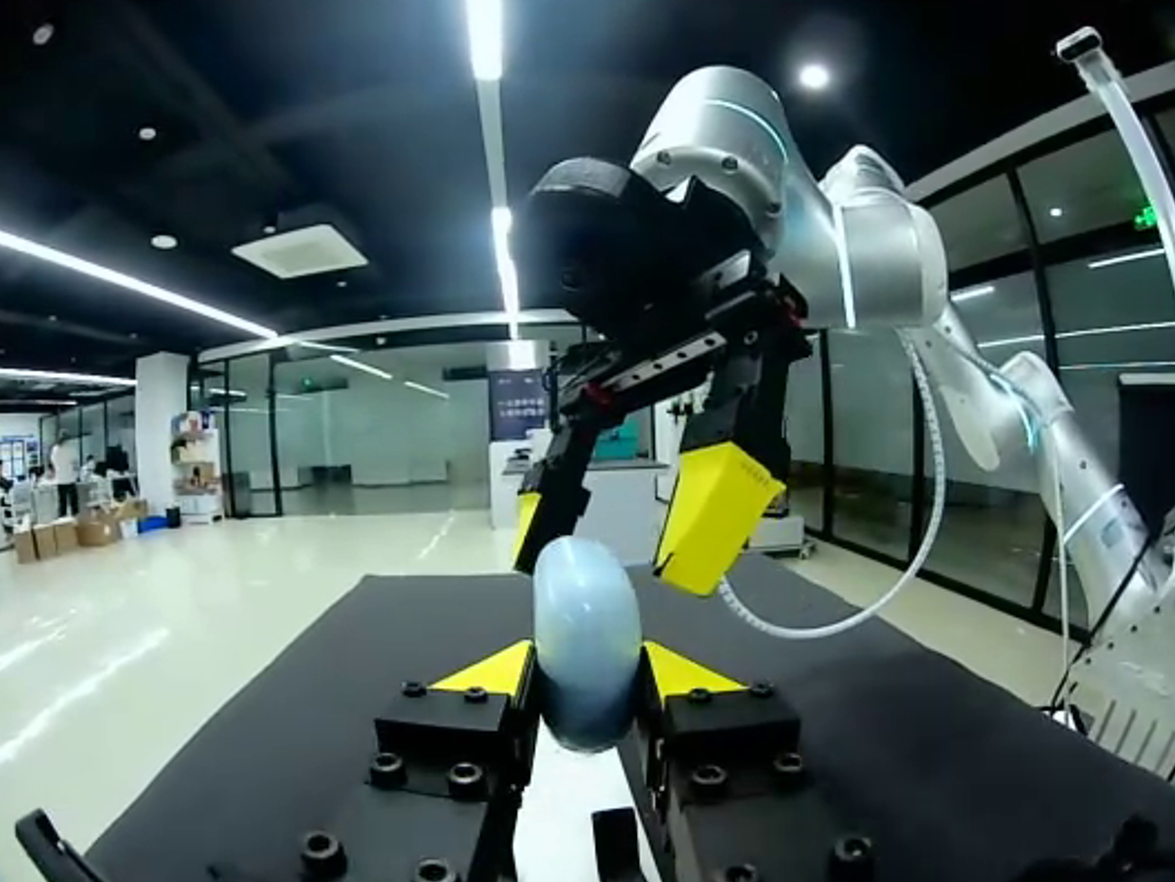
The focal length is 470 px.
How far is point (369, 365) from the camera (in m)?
4.930
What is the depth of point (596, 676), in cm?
9.6
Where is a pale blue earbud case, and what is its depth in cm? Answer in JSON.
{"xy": [589, 643], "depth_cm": 9.8}
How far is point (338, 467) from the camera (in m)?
4.847
